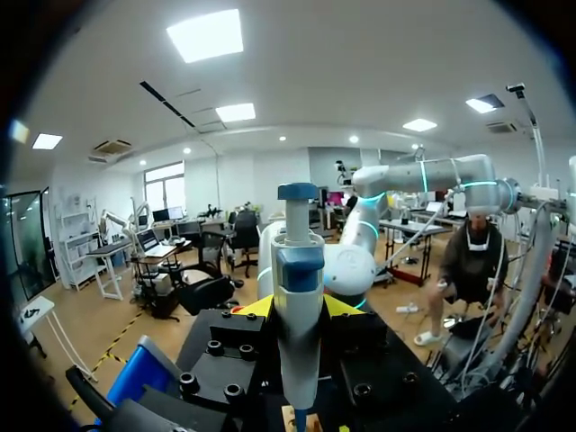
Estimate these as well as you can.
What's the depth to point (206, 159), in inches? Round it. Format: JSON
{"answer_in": 190}
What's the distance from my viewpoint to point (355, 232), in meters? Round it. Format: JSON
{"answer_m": 0.48}
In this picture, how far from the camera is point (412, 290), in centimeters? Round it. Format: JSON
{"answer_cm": 195}
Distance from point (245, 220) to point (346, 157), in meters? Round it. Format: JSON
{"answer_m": 3.88}
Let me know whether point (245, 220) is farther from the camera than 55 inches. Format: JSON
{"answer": true}
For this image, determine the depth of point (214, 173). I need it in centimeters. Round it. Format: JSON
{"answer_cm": 491}
